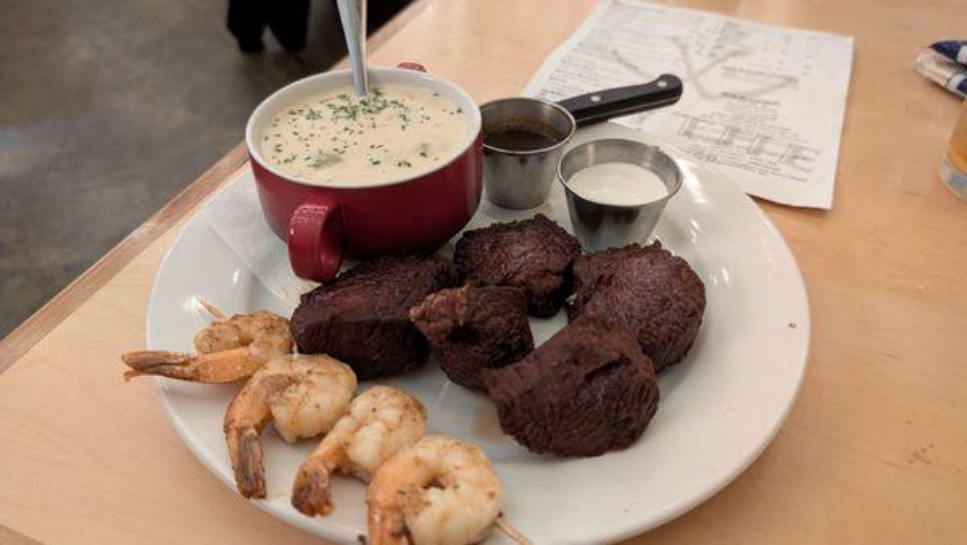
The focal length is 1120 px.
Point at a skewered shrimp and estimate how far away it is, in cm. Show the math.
Location: (219, 349)
Endpoints: (124, 373), (289, 332)
Size in pixels = sqrt((289 - 124)^2 + (373 - 332)^2) = 170 px
Real size ≈ 7.3 cm
Depth = focal length * real size / size in pixels = 1120 * 7.3 / 170 = 48.1 cm
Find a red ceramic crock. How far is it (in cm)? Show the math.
Location: (366, 202)
Endpoints: (261, 205), (482, 170)
Size in pixels = sqrt((482 - 261)^2 + (205 - 170)^2) = 224 px
Real size ≈ 10.4 cm
Depth = focal length * real size / size in pixels = 1120 * 10.4 / 224 = 52.0 cm
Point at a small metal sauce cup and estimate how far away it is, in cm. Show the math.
Location: (610, 215)
Endpoints: (582, 245), (648, 145)
Size in pixels = sqrt((648 - 582)^2 + (245 - 145)^2) = 120 px
Real size ≈ 6.1 cm
Depth = focal length * real size / size in pixels = 1120 * 6.1 / 120 = 56.9 cm
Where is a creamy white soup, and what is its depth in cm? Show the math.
Location: (365, 134)
Endpoints: (261, 145), (466, 124)
Size in pixels = sqrt((466 - 261)^2 + (145 - 124)^2) = 206 px
Real size ≈ 10.4 cm
Depth = focal length * real size / size in pixels = 1120 * 10.4 / 206 = 56.5 cm
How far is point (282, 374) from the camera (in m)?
0.470
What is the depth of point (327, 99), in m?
0.590
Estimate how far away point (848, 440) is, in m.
0.494
